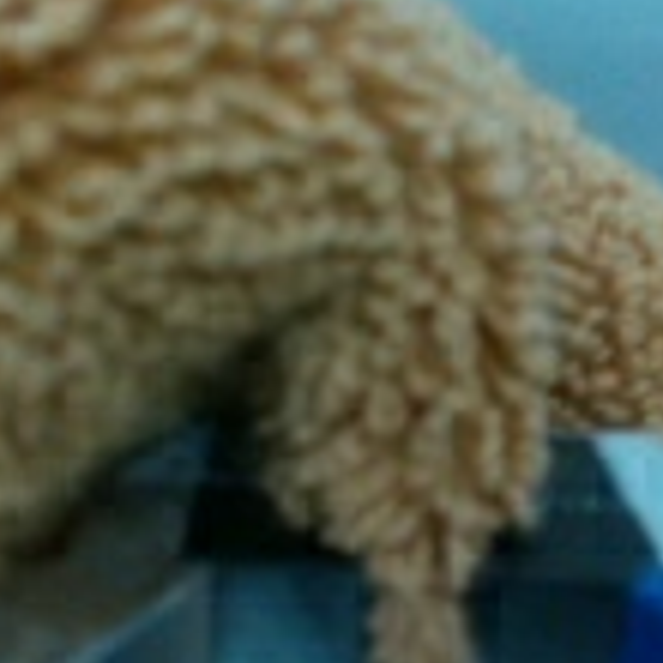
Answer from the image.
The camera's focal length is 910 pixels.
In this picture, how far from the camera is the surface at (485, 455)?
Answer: It's about 5.4 centimetres away.
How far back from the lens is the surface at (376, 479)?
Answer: It's 5.5 centimetres away.
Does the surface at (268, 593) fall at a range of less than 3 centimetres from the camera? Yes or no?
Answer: No
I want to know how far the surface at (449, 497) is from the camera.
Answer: That's 5.4 centimetres.
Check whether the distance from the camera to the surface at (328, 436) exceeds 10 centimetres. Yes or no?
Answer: No
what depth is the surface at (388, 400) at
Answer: I'd estimate 5.5 centimetres.
